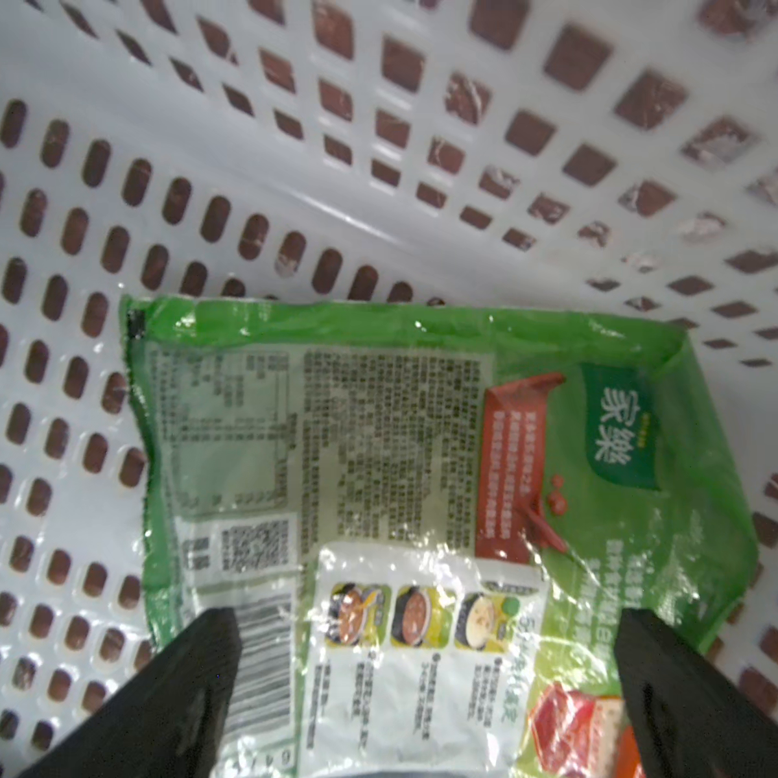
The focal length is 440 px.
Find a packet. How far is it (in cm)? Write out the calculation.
Pixel: (432, 482)
Endpoints: (145, 538), (754, 538)
Size in the image = 754 - 145 = 609 px
Actual size: about 14.5 cm
Depth = focal length * actual size / size in the image = 440 * 14.5 / 609 = 10.5 cm
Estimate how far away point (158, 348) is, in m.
0.100
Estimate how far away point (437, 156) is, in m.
0.078
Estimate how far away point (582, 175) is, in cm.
6.9
